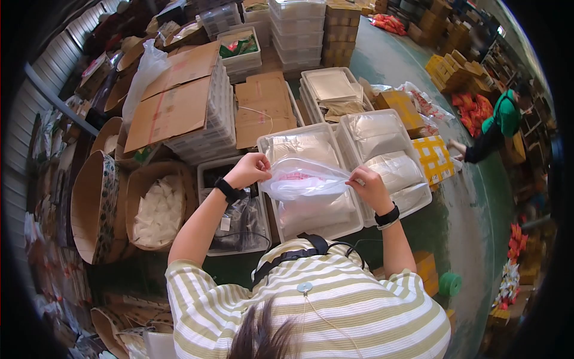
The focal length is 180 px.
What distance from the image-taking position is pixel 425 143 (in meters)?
0.914

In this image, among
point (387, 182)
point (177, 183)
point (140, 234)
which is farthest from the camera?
point (177, 183)

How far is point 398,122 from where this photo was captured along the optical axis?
885 millimetres

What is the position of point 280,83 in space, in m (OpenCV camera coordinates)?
(-0.020, -0.750, 1.337)

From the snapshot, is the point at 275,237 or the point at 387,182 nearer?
the point at 387,182

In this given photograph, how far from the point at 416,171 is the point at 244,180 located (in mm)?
890

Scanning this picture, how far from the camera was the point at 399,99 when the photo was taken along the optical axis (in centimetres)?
105.6

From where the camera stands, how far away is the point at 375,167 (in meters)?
0.817

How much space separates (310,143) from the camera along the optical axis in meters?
0.885

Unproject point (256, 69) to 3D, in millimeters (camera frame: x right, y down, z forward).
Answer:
(-253, -1034, 1534)

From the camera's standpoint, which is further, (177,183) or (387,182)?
(177,183)

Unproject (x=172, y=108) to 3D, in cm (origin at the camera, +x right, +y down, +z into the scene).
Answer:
(-51.7, -32.3, 70.2)

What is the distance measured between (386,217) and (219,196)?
0.360m

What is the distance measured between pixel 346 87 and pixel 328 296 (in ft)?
4.434

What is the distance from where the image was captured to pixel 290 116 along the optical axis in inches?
48.29

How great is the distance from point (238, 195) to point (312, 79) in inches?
46.72

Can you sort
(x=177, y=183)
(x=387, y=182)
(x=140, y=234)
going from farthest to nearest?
(x=177, y=183)
(x=140, y=234)
(x=387, y=182)

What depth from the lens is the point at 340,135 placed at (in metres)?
0.989

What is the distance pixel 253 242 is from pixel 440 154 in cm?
132.6

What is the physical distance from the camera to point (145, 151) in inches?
35.31

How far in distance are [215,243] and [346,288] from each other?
842mm

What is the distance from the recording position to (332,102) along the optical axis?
45.09 inches
